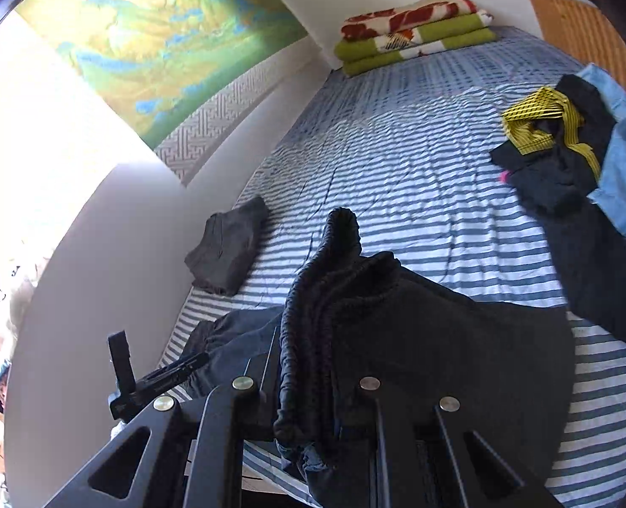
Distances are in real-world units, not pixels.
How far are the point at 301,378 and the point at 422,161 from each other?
0.488 metres

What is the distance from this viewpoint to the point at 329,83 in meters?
1.325

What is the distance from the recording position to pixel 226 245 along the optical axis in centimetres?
61.5

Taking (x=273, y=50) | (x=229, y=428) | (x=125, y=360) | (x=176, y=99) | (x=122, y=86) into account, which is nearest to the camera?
(x=229, y=428)

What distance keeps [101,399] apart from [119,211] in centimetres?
51.9

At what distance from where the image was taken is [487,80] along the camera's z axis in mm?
499

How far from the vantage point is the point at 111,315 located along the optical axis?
1.671ft

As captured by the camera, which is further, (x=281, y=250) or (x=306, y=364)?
(x=281, y=250)

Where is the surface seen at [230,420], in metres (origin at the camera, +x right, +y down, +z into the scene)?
(-0.022, 0.045, 0.058)

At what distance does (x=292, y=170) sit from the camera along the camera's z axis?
75.9cm

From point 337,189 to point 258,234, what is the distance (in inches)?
8.44

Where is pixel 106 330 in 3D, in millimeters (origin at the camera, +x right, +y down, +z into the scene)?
(-533, 194, 492)

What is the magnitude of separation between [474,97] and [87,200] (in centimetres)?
101.0

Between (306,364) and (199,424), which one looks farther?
(306,364)

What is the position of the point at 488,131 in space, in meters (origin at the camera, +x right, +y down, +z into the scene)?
(0.352, -0.250, 0.389)

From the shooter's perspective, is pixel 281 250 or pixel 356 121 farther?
pixel 356 121

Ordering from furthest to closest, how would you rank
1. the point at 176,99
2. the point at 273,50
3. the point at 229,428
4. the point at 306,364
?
the point at 273,50, the point at 176,99, the point at 306,364, the point at 229,428

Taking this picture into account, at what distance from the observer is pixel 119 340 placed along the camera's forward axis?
273 mm

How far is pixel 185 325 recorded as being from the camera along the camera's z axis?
627 millimetres

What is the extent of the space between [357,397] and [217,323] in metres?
0.463

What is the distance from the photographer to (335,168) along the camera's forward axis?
0.623 meters

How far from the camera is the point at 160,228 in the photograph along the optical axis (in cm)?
64.3

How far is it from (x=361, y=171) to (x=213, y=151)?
52.3cm
